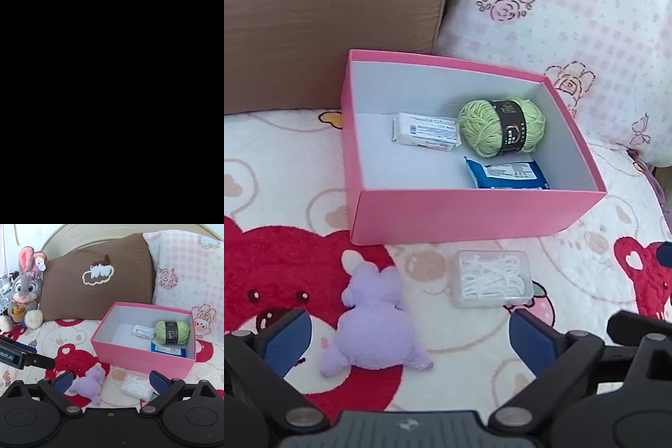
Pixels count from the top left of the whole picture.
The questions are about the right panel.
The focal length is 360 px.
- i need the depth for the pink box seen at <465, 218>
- Its depth is about 36.1 cm.
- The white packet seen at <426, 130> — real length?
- Looks like 8.9 cm.
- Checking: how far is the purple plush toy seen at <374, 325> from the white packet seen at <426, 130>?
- 26.4 cm
